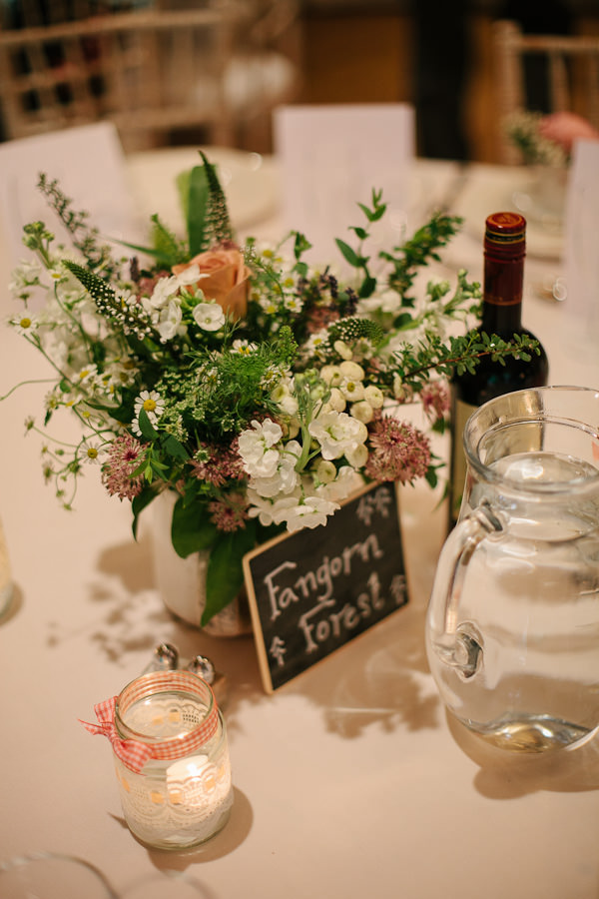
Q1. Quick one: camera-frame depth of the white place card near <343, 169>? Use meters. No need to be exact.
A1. About 1.57 metres

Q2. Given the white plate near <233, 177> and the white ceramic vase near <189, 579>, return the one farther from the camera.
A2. The white plate

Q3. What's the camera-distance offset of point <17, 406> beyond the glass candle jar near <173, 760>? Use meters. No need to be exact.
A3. About 0.51 metres

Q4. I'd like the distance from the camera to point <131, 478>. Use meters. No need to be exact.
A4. About 0.95 metres

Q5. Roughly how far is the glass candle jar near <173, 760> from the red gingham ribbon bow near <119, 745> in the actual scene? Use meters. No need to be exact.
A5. About 0.04 metres

